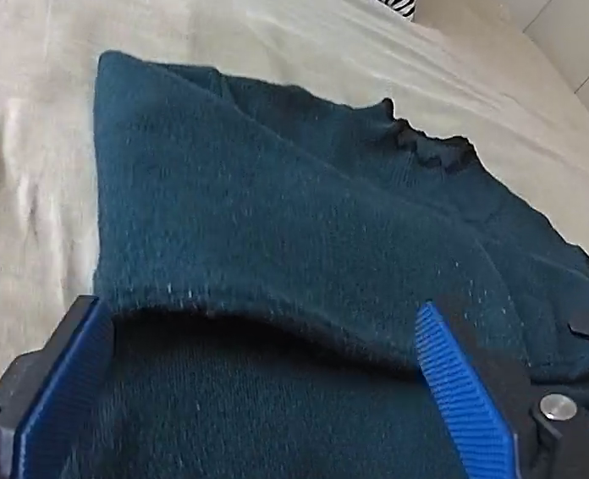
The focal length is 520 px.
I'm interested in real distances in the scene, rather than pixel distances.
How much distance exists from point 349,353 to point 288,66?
0.779ft

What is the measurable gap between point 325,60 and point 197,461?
348 millimetres

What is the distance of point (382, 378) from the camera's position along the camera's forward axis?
235 millimetres

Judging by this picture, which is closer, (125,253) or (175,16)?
(125,253)

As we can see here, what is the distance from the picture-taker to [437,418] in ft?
0.779

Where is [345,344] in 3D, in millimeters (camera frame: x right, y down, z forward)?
(22, 45, 219)

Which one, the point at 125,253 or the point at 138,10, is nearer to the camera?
the point at 125,253

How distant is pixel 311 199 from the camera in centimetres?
26.8

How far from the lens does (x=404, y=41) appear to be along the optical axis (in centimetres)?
59.2

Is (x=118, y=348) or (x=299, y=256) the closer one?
(x=118, y=348)

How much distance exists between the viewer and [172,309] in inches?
7.28

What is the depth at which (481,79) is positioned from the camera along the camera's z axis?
2.274ft

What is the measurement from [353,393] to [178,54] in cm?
22.3

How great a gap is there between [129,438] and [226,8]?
0.327 m

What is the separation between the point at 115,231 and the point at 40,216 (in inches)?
1.33

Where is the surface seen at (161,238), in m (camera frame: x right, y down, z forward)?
(-0.052, 0.000, 0.199)

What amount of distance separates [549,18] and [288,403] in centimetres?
248.4

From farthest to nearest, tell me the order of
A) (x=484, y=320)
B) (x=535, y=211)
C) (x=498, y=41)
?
(x=498, y=41), (x=535, y=211), (x=484, y=320)

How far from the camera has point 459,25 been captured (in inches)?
34.89

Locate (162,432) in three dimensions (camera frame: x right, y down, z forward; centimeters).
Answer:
(-4.3, 6.6, 16.4)

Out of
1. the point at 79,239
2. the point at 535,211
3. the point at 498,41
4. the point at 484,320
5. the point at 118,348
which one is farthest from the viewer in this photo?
the point at 498,41

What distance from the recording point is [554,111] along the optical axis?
886mm

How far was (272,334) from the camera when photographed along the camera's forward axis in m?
0.213
